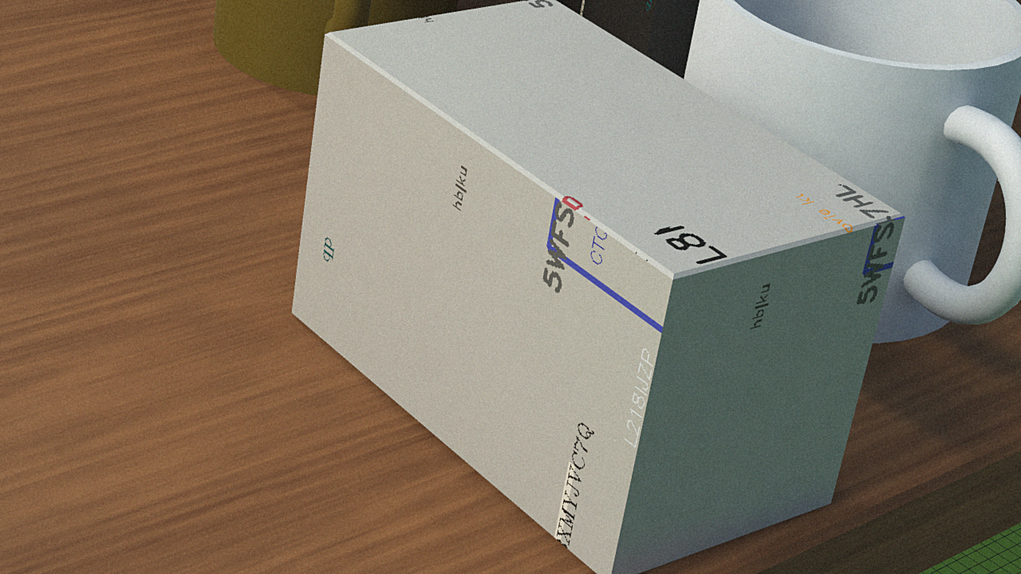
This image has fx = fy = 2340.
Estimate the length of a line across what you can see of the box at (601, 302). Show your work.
Real span ≈ 14.5 cm
Edges: (314, 125), (843, 451)
Span in the image = √((843 − 314)² + (451 − 125)²) = 621 px
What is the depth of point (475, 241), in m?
0.514
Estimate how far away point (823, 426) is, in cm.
52.4
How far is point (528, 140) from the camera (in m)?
0.508
